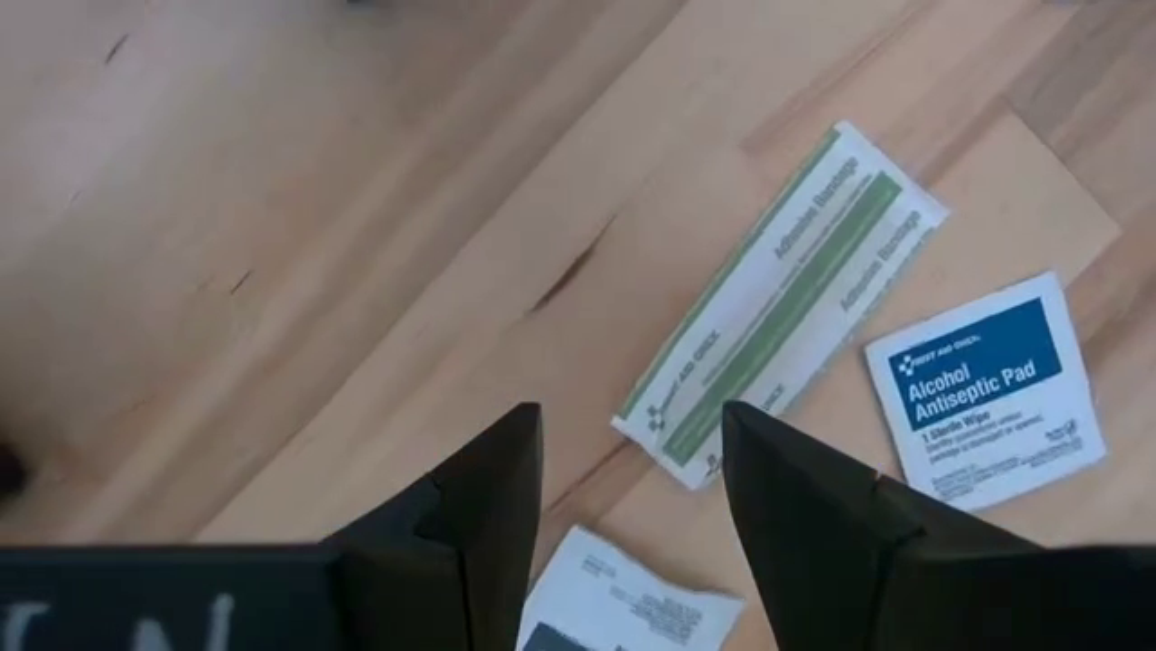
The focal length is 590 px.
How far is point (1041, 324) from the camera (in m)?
0.141
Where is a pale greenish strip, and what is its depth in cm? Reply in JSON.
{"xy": [792, 299], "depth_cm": 13.9}
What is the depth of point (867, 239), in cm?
13.8
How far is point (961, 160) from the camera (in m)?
0.137
